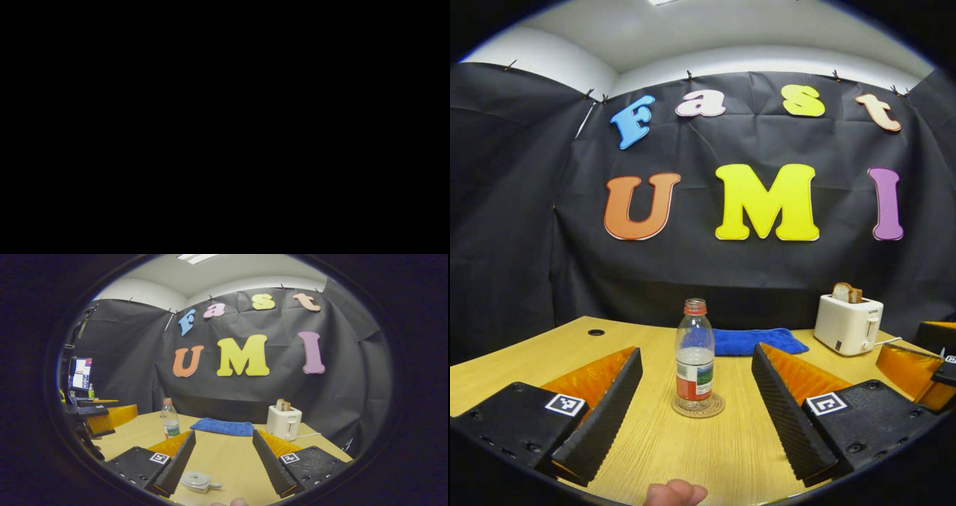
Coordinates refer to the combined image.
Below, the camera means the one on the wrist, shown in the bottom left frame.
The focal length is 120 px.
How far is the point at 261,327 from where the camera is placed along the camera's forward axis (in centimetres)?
68.0

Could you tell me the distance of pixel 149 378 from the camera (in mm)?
1003

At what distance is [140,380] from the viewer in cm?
93.2

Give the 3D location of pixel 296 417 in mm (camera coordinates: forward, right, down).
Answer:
(366, 292, 158)

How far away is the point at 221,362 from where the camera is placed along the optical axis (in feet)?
2.58

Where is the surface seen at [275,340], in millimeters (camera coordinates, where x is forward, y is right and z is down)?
(618, 323, -305)

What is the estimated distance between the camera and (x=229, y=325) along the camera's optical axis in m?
0.79

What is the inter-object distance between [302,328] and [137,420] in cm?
131.0

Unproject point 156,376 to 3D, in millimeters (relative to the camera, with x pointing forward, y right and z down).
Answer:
(1029, -740, -77)

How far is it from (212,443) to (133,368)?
1131 millimetres

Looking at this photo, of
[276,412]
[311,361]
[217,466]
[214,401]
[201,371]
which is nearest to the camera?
[217,466]

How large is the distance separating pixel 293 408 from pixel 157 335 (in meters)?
1.55

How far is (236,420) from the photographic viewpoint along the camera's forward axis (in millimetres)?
711

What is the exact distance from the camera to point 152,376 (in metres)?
1.03

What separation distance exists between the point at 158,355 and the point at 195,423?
0.99 m

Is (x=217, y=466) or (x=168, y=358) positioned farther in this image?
(x=168, y=358)

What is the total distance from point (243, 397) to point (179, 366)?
635 millimetres

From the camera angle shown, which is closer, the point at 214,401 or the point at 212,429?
the point at 212,429

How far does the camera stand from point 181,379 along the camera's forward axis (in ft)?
2.97

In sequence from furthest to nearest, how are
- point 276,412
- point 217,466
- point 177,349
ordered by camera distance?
point 177,349
point 276,412
point 217,466

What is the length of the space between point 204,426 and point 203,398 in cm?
25.5

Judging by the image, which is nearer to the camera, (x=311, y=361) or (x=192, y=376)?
(x=311, y=361)

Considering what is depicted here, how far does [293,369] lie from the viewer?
21.80 inches
